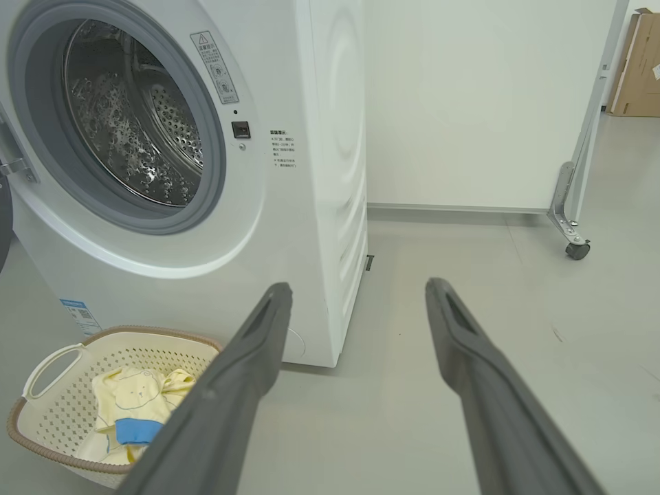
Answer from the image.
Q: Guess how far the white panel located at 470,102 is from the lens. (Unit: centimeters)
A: 91.8 cm
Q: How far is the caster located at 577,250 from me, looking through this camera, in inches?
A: 35.2 in
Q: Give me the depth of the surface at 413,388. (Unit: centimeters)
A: 62.4 cm
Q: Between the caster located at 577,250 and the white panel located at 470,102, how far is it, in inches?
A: 19.9 in
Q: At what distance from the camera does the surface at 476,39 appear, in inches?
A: 32.9 in
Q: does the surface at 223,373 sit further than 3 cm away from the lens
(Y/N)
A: Y
